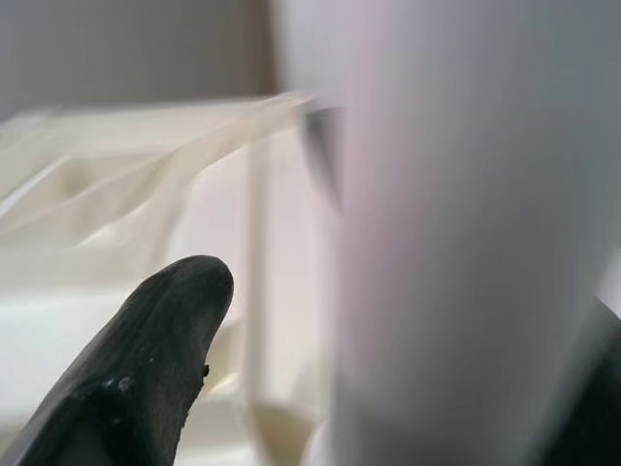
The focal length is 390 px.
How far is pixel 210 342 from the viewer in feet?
0.283

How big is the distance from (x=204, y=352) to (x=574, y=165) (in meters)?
0.073

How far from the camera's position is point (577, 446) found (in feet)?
0.200

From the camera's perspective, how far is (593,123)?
41 mm

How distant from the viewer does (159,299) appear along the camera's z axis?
7.2 cm

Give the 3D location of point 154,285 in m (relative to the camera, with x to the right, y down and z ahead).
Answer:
(-0.031, 0.011, 0.079)

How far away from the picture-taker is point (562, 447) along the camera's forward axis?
0.208 ft

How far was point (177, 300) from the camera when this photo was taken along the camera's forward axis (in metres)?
0.073

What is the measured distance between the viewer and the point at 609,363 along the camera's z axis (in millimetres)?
58

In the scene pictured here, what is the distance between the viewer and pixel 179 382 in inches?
2.74

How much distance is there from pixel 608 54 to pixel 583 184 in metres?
0.014

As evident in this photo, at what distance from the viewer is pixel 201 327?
3.10 inches

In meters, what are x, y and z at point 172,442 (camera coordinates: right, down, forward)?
(-0.024, 0.038, 0.069)

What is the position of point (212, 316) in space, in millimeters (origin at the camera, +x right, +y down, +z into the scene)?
(-21, 19, 85)
